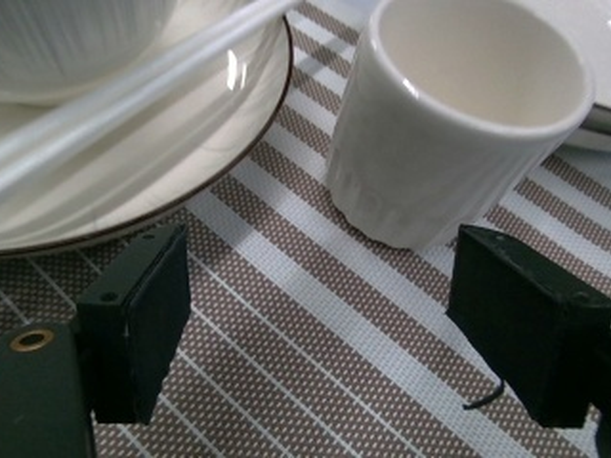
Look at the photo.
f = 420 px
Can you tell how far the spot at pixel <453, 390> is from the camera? ~13.8 centimetres
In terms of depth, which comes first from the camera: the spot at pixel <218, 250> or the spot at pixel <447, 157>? the spot at pixel <447, 157>
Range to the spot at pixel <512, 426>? ~13.5 centimetres
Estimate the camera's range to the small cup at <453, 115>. ~10.1 centimetres
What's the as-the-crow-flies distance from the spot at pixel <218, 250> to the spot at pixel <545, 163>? ~15.2 centimetres
